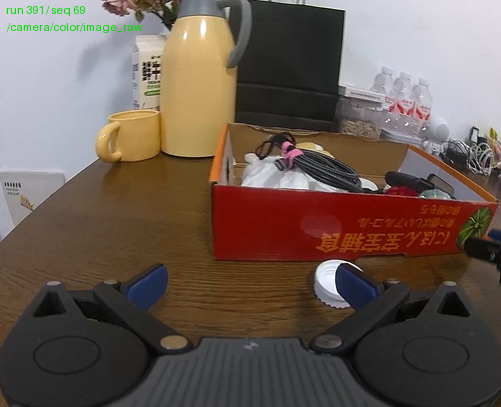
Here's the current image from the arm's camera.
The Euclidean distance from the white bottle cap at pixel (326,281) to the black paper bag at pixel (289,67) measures 48 cm.
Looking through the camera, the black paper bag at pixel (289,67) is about 51 cm away.
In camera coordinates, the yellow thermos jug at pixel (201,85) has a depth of 39 cm.
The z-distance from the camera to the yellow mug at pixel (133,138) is 40 cm.
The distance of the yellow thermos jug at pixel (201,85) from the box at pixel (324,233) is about 31 cm.
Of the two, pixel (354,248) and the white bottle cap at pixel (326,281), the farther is pixel (354,248).
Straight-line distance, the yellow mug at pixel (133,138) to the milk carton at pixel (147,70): 16 cm.
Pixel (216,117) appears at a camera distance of 43 cm.
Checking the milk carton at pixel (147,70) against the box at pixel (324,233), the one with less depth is the box.
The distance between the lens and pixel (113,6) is 33 cm.
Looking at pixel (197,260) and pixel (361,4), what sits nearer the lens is pixel (197,260).
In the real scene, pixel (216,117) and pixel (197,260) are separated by 28 cm, point to point.
